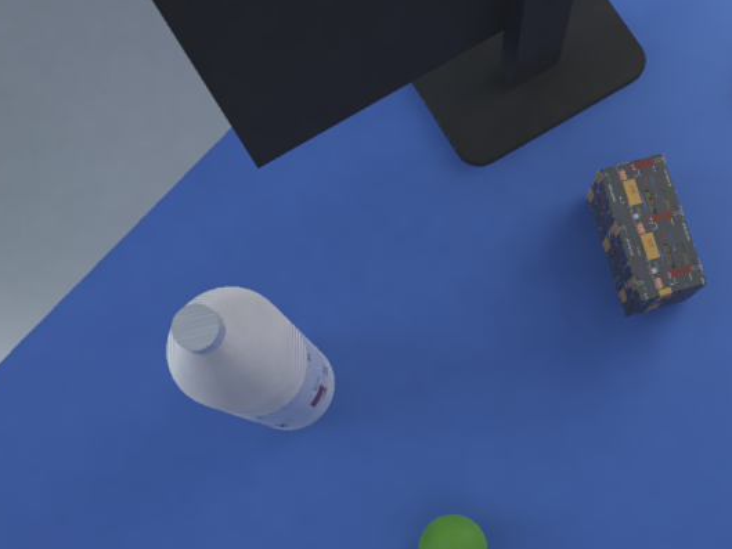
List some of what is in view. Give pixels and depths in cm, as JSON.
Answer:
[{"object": "box", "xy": [645, 235], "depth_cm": 78.1}, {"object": "monitor", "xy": [396, 11], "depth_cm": 70.1}, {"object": "bottle", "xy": [248, 360], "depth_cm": 59.5}]

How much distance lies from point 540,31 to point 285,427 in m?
0.434

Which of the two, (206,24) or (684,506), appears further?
(684,506)

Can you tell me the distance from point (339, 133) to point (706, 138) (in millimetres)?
372

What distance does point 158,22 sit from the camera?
1.893 meters

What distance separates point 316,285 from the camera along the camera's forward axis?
0.877 m

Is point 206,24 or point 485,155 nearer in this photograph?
point 206,24

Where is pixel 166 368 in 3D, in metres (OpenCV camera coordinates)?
(-0.195, 0.093, 0.873)

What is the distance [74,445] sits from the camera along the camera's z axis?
86.4cm

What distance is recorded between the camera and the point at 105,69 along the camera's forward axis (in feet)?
6.164

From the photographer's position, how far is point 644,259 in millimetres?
776

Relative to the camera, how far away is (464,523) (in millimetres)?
764

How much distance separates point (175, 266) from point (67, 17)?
1.227 meters

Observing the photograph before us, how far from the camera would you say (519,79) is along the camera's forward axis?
0.881 m

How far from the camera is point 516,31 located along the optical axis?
792 mm

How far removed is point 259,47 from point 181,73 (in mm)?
1272

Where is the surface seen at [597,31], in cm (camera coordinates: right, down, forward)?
(23.7, -25.0, 90.1)
